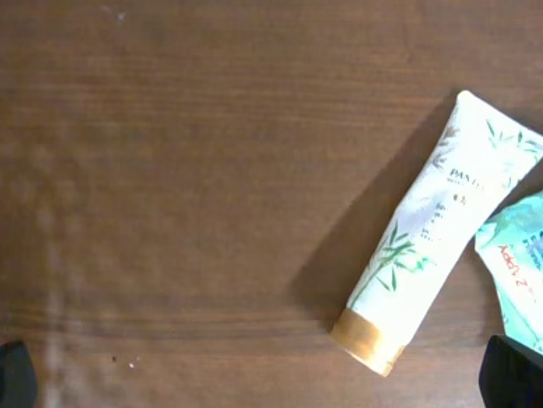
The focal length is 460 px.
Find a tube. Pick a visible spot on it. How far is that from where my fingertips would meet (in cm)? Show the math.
Where the fingertips would meet: at (256, 364), depth ≈ 9.5 cm
Tube: at (487, 153), depth ≈ 32.7 cm
Forward = object depth - fingertip depth = 32.7 - 9.5 = 23.2 cm
Right of the fingertips ≈ 16.5 cm
Down from the fingertips ≈ -7.1 cm
Distance = √(forward² + right² + down²) = √(23.2² + 16.5² + (-7.1)²) = 29.3 cm
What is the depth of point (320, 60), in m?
0.353
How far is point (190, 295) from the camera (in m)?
0.347
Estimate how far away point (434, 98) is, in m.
0.354
